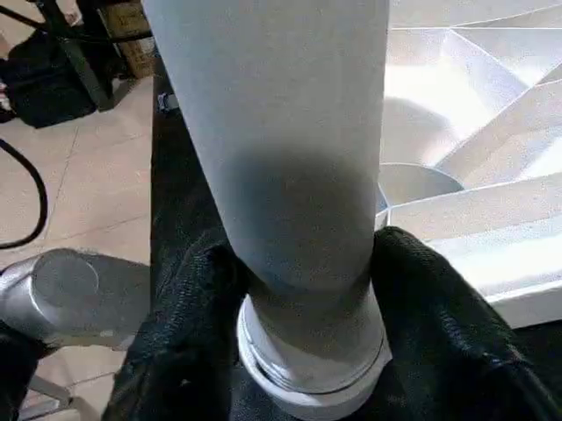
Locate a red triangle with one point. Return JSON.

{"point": null}

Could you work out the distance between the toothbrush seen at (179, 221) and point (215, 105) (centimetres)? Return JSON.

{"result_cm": null}

